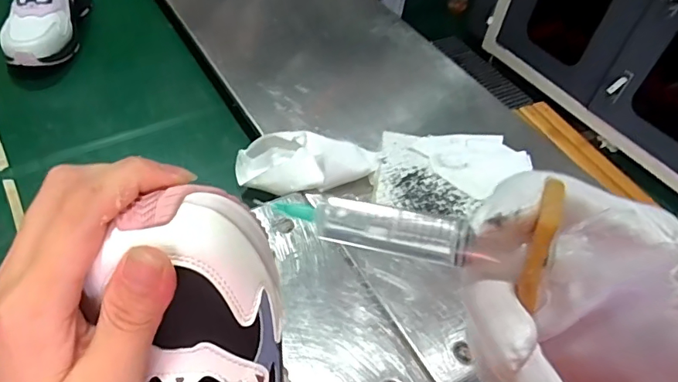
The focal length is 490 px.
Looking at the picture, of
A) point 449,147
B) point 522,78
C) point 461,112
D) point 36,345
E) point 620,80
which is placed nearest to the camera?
point 36,345

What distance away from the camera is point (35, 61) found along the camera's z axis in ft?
2.02

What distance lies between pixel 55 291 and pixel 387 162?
40.1cm

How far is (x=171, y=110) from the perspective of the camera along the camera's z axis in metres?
0.62

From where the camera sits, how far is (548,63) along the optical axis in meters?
1.77

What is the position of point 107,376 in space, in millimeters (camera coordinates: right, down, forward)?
(-83, 66, 167)

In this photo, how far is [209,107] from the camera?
0.64 m

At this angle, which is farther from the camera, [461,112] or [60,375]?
[461,112]

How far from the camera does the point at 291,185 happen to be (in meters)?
0.51

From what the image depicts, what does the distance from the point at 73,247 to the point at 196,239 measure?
4.3 centimetres

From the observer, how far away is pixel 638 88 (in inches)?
60.59

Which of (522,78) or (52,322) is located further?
(522,78)

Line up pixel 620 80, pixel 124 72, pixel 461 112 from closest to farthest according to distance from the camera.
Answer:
1. pixel 461 112
2. pixel 124 72
3. pixel 620 80

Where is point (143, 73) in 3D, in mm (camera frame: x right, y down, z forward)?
(-279, -166, 679)

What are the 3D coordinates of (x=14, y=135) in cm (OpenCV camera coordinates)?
(-39.2, -6.7, 55.8)

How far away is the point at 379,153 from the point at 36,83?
0.48 meters

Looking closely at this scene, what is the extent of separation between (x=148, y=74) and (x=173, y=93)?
0.216ft

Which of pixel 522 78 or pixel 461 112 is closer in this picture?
pixel 461 112

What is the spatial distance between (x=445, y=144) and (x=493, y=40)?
1.54m

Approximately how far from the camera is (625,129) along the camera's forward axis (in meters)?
1.61

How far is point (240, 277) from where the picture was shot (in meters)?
0.20

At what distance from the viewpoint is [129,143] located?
1.873 ft

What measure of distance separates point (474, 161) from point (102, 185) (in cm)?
43.2
